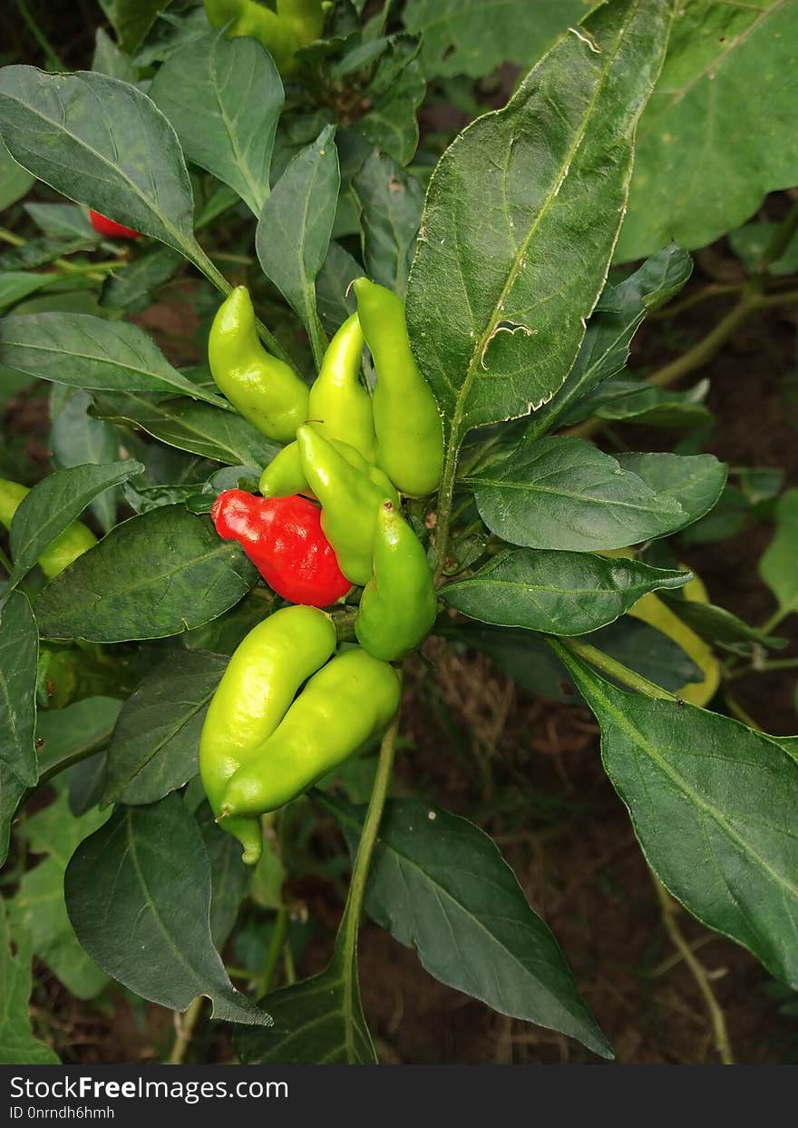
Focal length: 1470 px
The distance between the lens and the chili pepper cluster at pixel (321, 554) is 29.6cm.
The breadth of the ripe red pepper at pixel (283, 544) is about 1.8cm.
Looking through the camera, the green chili pepper at pixel (258, 701) is about 28.0cm away.
The distance between the lens and the large green leaf at pixel (465, 915) is 33.8cm.
Of the two objects, the green chili pepper at pixel (258, 701) and the large green leaf at pixel (465, 915), the larger is the large green leaf.
Measured across, the chili pepper cluster at pixel (321, 554) comes to 4.3cm.
The width of the large green leaf at pixel (465, 915) is 2.9cm.
At full length, the chili pepper cluster at pixel (321, 554) measures close to 11.7cm.
